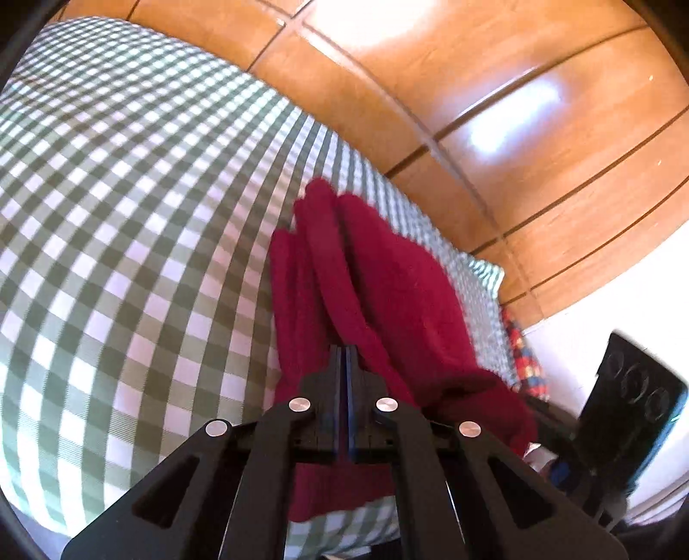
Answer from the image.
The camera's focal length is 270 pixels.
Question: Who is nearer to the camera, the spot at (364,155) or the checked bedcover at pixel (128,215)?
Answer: The checked bedcover at pixel (128,215).

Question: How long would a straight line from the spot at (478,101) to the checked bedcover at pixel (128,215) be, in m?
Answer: About 0.658 m.

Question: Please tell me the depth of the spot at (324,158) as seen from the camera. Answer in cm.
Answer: About 40.8 cm.

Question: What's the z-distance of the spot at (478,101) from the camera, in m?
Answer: About 0.436 m.

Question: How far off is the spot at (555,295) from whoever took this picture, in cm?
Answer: About 102.2 cm.

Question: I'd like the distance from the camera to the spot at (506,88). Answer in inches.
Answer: About 15.4 in.

